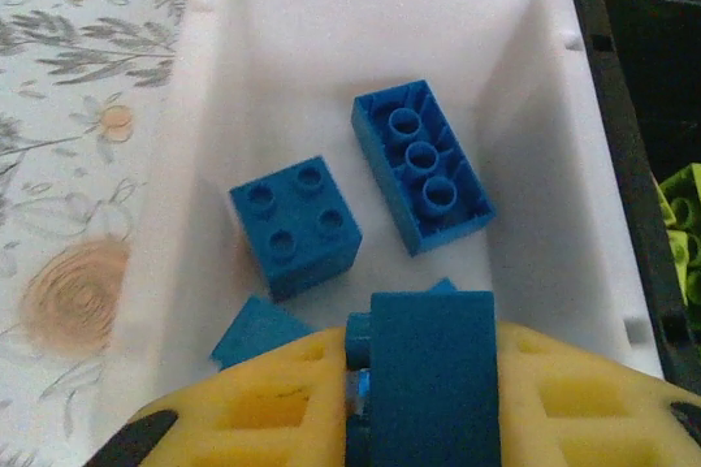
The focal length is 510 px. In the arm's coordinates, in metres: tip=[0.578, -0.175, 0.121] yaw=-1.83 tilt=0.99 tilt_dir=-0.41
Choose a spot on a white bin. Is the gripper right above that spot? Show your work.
White bin: at (252, 22)
Spot straight below the gripper: (422, 351)
Offset right in the image: about -0.049 m
Offset up in the image: about 0.114 m
Image right, in the arm's axes = (cos(yaw), sin(yaw)) = (cos(-1.83), sin(-1.83)) = (-0.256, -0.967)
Image up, in the arm's axes = (-sin(yaw), cos(yaw)) = (0.967, -0.256)
Move = offset right * image right + offset up * image up = -0.049 * (-0.256, -0.967) + 0.114 * (0.967, -0.256) = (0.123, 0.018) m
Target = tip + move = (0.578, -0.175) + (0.123, 0.018) = (0.701, -0.157) m
Distance to move = sqrt(0.123^2 + 0.018^2) = 0.124 m
Lined up (within 0.02 m)? 0.124 >= 0.02, so no
